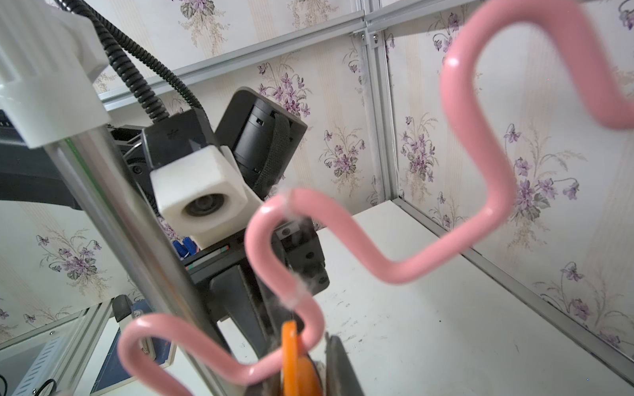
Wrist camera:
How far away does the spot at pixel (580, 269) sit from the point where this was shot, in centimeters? ~36.8 cm
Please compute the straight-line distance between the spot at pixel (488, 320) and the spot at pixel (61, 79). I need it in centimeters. ~48.6 cm
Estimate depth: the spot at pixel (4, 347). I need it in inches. ~22.2 in
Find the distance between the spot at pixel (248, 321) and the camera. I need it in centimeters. ~15.3 cm
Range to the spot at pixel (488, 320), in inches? ~15.2 in
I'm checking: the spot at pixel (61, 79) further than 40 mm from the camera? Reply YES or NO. YES
